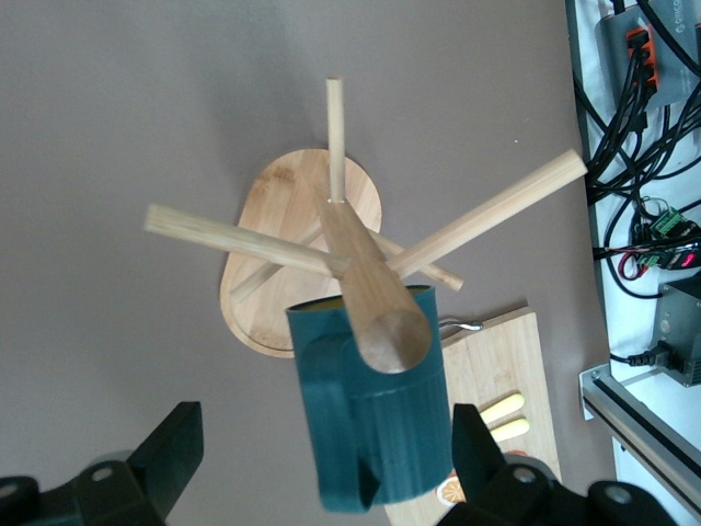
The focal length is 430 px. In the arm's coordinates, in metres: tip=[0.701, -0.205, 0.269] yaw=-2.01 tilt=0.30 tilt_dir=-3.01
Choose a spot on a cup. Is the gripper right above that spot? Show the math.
Cup: pixel (378, 414)
Where the gripper would land: (326, 423)
Gap right in the picture ≈ 0.020 m
Gap up in the picture ≈ 0.005 m
Picture right, in the arm's axes = (cos(yaw), sin(yaw)) = (cos(-2.01), sin(-2.01)) = (-0.425, -0.905)
Picture up, in the arm's axes = (-sin(yaw), cos(yaw)) = (0.905, -0.425)
Move = gap right × picture right + gap up × picture up = 0.020 × (-0.425, -0.905) + 0.005 × (0.905, -0.425) = (-0.004, -0.020) m
New position = tip + move = (0.701, -0.205) + (-0.004, -0.020) = (0.697, -0.225) m
Distance to move = √((-0.004)² + (-0.020)²) = 0.02040 m
Lined up (within 0.02 m)? 0.02040 ≥ 0.02, so no
